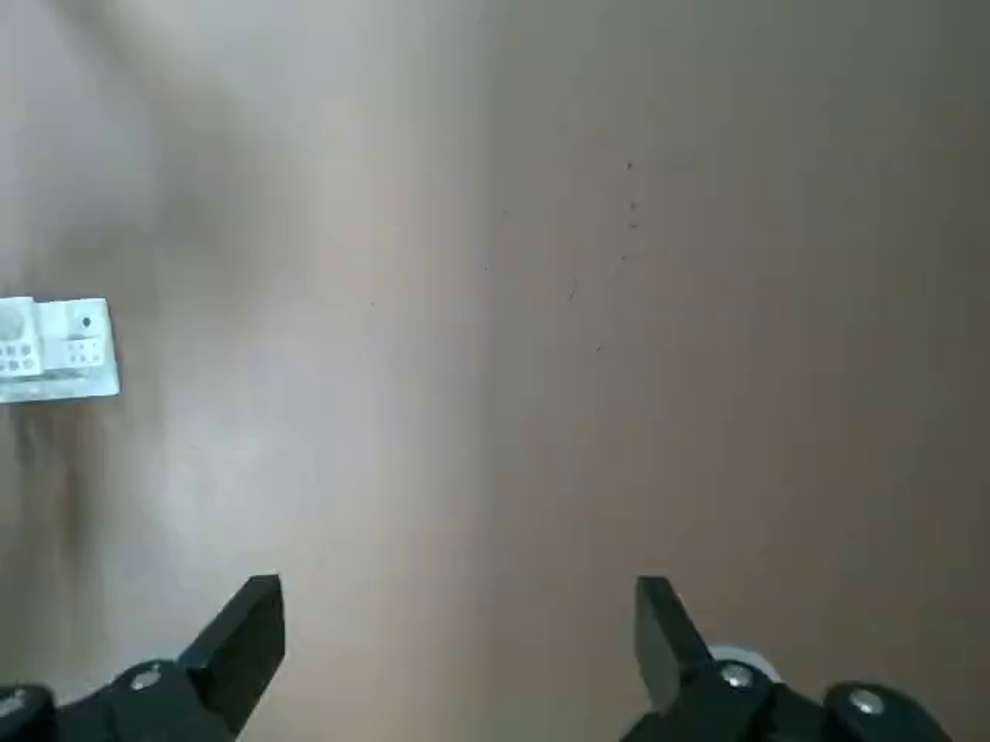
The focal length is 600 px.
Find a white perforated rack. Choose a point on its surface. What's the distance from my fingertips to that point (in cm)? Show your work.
Where the fingertips would meet: pixel (464, 583), depth ≈ 15.6 cm
White perforated rack: pixel (56, 343), depth ≈ 61.0 cm
Forward = object depth - fingertip depth = 61.0 - 15.6 = 45.4 cm
Right of the fingertips ≈ -44.4 cm
Down from the fingertips ≈ -8.5 cm
Total distance = √(forward² + right² + down²) = √(45.4² + (-44.4)² + (-8.5)²) = 64.1 cm
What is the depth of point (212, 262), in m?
0.602
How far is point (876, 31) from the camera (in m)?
0.536
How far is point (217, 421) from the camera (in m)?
0.621
